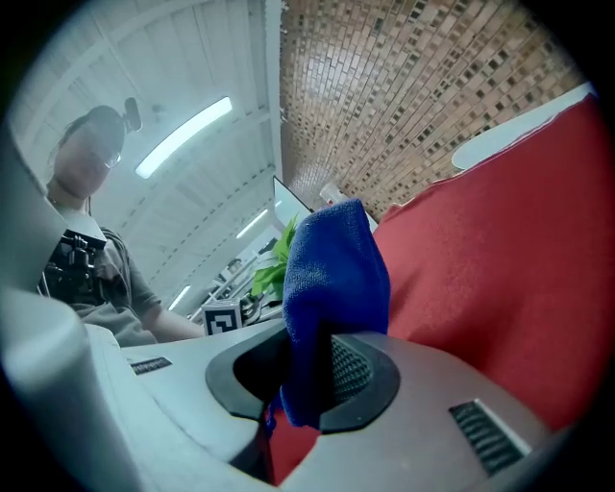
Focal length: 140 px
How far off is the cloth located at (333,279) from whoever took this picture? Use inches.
approximately 3.7 inches

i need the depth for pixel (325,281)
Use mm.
approximately 93 millimeters

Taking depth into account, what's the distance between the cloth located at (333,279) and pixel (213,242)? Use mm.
approximately 5239 millimeters

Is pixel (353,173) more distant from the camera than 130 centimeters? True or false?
true

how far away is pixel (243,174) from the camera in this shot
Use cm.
approximately 318.8 centimeters

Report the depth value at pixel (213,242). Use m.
approximately 4.354 meters

